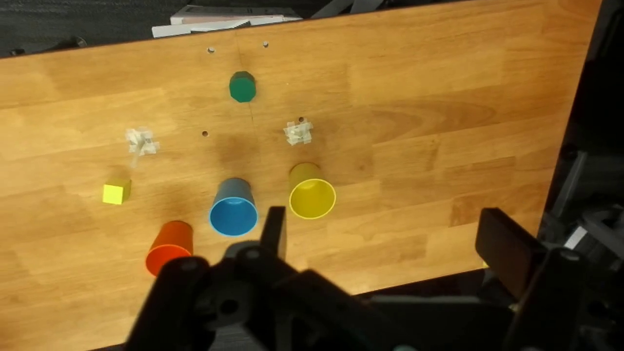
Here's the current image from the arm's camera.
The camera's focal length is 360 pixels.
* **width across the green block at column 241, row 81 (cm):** 3.7
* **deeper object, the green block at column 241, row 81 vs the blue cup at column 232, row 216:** blue cup
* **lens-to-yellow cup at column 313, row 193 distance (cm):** 63.7
